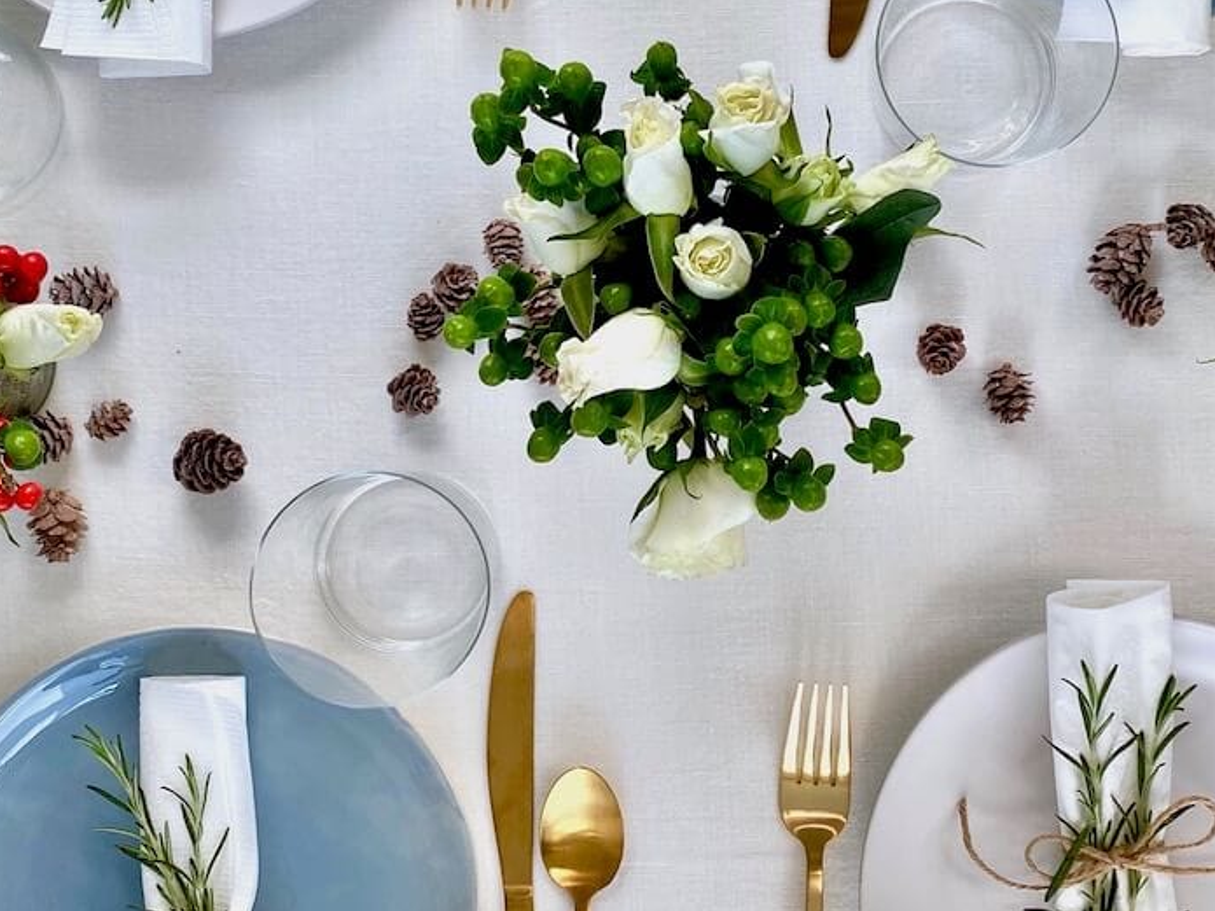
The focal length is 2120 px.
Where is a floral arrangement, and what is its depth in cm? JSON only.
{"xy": [689, 289], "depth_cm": 67.7}
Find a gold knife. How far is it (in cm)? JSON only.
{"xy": [518, 890], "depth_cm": 86.5}
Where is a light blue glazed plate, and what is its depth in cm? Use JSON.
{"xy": [84, 899], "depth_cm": 85.2}
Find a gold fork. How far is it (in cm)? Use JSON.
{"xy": [815, 834], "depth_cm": 86.4}
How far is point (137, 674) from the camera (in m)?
0.85
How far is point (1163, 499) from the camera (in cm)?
87.2
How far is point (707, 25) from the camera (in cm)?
87.1
